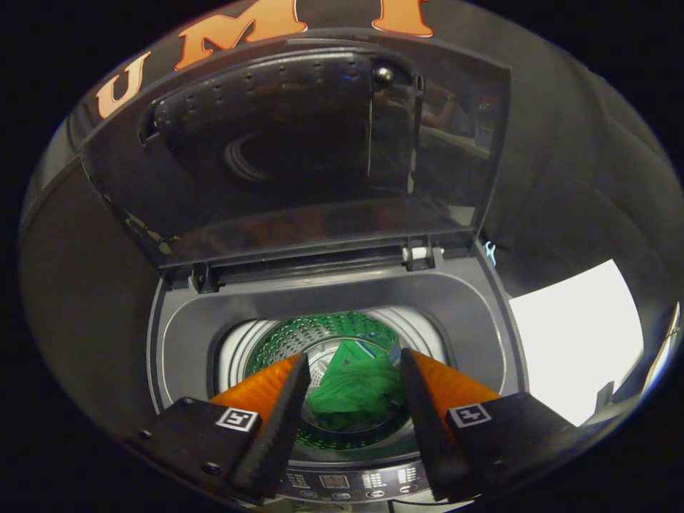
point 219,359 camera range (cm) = 25
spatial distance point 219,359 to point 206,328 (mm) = 53
